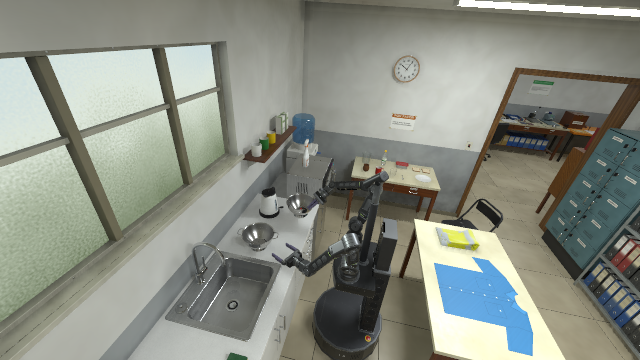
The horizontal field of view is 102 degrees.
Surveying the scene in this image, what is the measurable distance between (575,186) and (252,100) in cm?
392.5

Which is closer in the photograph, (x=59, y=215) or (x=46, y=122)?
(x=46, y=122)

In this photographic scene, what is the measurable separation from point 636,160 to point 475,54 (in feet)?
6.097

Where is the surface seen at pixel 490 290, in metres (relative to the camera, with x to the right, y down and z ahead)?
(1.238, 0.802, 1.879)

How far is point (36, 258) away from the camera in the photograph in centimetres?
90.8

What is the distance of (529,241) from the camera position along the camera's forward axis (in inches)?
141.52

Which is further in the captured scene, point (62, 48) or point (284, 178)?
point (284, 178)

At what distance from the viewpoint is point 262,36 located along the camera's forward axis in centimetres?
210.9

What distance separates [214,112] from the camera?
180.1cm

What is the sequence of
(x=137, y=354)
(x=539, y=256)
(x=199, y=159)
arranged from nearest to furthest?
(x=137, y=354) < (x=199, y=159) < (x=539, y=256)

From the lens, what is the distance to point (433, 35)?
2925mm

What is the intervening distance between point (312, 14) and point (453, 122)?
219.8 centimetres

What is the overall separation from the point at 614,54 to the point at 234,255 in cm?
418.2

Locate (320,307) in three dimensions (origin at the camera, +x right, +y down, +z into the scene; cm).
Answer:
(0.4, 111.9, 227.0)

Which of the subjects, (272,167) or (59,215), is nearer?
(59,215)

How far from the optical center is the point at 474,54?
2.931 meters

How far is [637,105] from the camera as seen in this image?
2844mm

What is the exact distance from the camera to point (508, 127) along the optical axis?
5.994 metres

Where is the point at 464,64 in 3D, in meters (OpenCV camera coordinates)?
(1.674, -1.338, 2.997)

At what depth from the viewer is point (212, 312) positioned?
1.664 meters

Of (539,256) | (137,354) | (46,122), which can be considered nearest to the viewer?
(46,122)

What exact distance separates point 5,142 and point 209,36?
1.031 m

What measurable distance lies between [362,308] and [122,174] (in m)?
1.931
